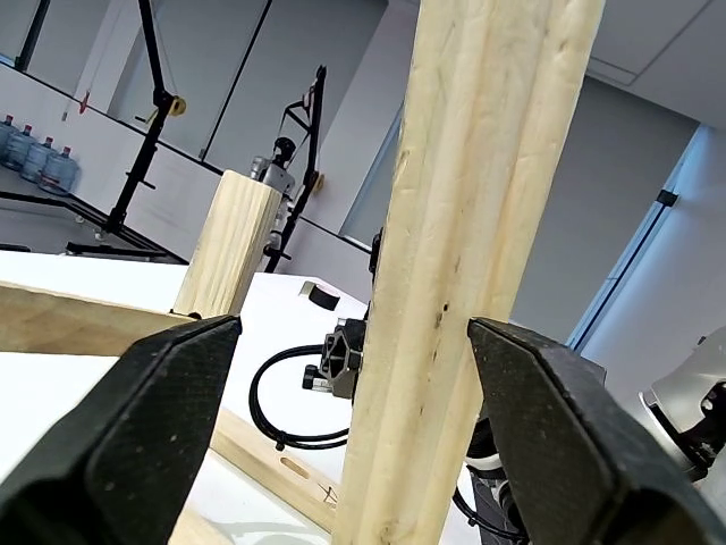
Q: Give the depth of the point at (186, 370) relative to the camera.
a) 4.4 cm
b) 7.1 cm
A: b
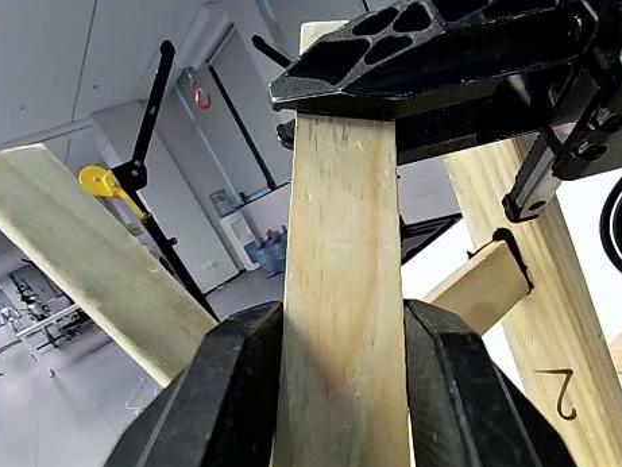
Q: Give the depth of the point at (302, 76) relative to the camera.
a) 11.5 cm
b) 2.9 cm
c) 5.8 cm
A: a
